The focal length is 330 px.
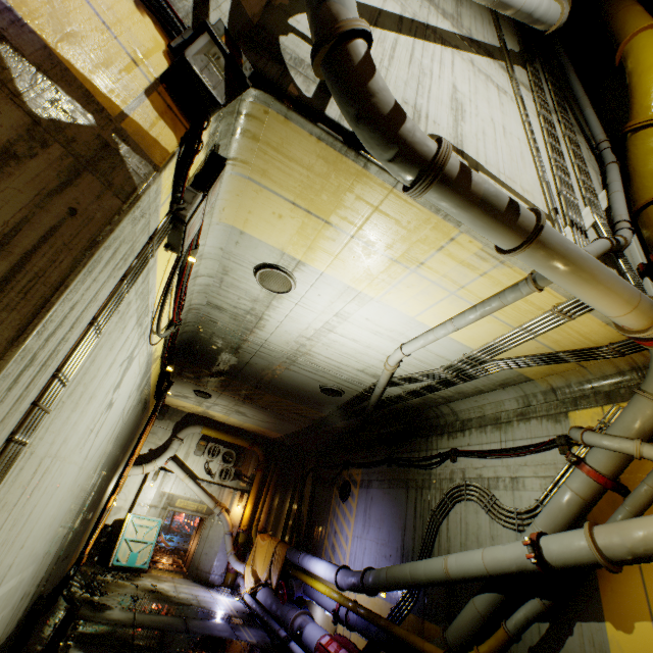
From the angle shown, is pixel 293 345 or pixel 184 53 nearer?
pixel 184 53

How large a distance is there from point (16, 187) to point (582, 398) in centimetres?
901

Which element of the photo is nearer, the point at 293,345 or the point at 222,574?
the point at 293,345

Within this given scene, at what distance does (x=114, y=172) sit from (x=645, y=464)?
8.37m

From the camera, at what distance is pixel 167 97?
2719 mm

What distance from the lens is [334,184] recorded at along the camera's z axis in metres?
4.40

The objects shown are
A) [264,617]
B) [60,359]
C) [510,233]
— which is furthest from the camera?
[264,617]

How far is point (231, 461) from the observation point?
1797 centimetres

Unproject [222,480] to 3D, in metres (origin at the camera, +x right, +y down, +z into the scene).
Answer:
(-5.48, 8.13, 17.28)

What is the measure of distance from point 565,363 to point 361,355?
435 cm

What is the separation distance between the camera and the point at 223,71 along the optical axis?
281 centimetres

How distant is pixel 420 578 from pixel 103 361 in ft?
25.4

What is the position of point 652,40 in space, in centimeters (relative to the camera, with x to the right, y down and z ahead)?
(734, -644, 735)

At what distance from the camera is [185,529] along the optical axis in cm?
3091

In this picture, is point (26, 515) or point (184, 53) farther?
point (26, 515)

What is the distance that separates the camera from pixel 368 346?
310 inches

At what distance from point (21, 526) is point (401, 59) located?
7984mm

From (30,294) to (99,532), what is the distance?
1803 cm

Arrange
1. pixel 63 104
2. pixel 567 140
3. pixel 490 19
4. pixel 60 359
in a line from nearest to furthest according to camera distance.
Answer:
pixel 63 104, pixel 60 359, pixel 567 140, pixel 490 19

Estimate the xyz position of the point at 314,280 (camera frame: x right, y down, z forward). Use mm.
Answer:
(-223, -881, 6195)

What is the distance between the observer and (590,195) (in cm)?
677

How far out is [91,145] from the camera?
2.17m

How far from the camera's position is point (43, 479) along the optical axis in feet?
10.4
